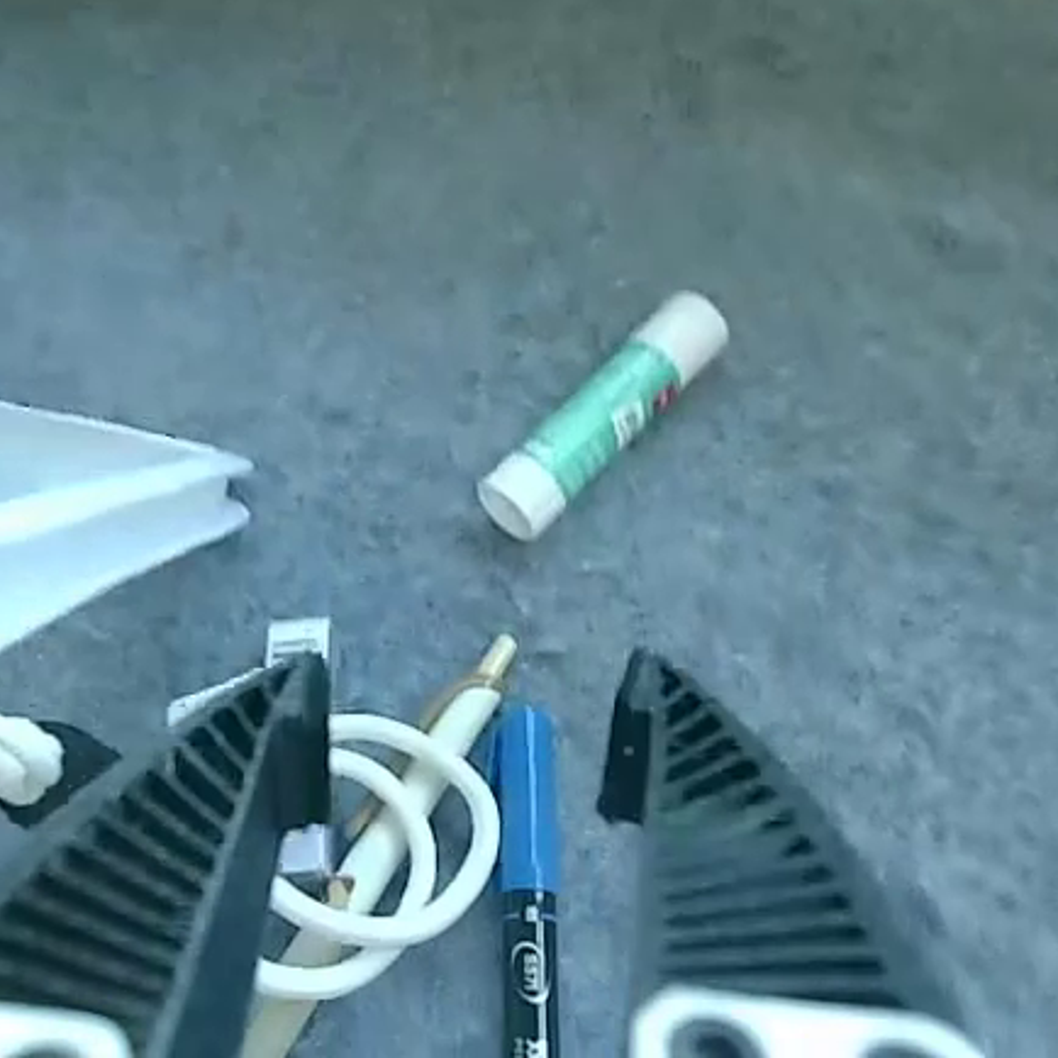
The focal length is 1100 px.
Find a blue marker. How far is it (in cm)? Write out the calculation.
Position in the image: (522, 742)
Opposite edges: (499, 882), (558, 880)
Span in pixels = √((558 - 499)² + (882 - 880)²) = 59 px
Actual span ≈ 1.2 cm
Distance = focal length × actual span / span in pixels = 1100 × 1.2 / 59 = 22.4 cm
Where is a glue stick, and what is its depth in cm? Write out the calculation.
Position in the image: (659, 362)
Opposite edges: (581, 390), (630, 441)
Span in pixels = √((630 - 581)² + (441 - 390)²) = 71 px
Actual span ≈ 1.8 cm
Distance = focal length × actual span / span in pixels = 1100 × 1.8 / 71 = 27.9 cm
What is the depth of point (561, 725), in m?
0.25
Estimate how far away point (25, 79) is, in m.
0.45
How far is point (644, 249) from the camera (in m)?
0.34
